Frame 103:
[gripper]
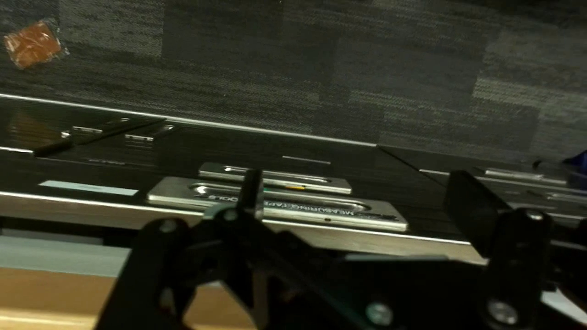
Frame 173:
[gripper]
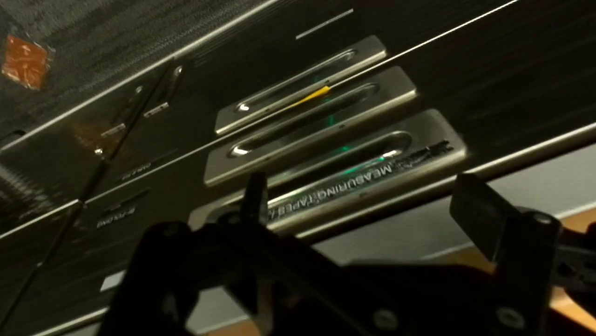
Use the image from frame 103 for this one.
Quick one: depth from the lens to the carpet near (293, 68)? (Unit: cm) 110.2
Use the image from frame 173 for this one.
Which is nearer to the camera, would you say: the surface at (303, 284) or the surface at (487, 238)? surface at (303, 284)
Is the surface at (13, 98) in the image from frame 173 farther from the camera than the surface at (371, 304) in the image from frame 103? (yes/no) Yes
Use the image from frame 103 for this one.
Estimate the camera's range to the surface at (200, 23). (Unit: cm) 106.5
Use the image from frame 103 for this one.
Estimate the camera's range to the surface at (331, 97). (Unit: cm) 112.3
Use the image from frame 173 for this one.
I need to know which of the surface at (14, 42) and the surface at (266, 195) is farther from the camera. surface at (14, 42)
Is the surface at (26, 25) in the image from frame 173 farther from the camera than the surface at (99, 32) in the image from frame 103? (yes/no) No
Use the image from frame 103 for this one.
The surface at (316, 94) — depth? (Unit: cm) 111.9
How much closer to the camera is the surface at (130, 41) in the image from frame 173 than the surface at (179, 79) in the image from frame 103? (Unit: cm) 16.9
